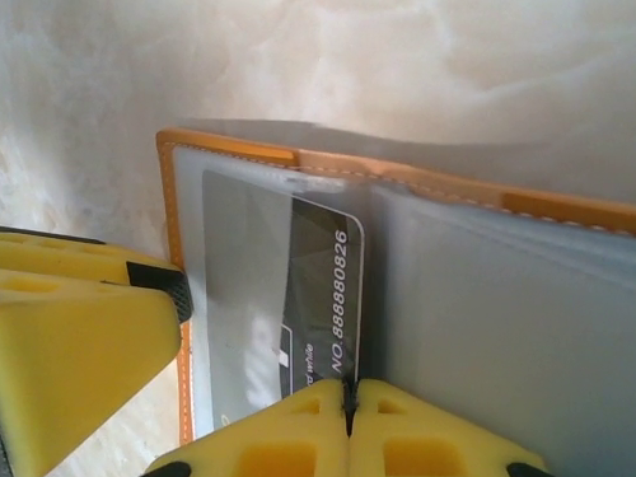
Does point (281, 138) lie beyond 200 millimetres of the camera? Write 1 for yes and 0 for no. 0
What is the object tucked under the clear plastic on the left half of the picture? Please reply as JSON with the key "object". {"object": "card"}
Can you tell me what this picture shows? Yellow gripper fingers are positioned around an open orange-edged holder with clear plastic sleeves, one of which has a grey and black card inside.
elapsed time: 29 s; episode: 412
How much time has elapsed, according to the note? 29 seconds
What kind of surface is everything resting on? A pale, marble-patterned surface
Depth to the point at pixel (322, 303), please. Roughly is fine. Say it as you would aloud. One hundred two millimetres.
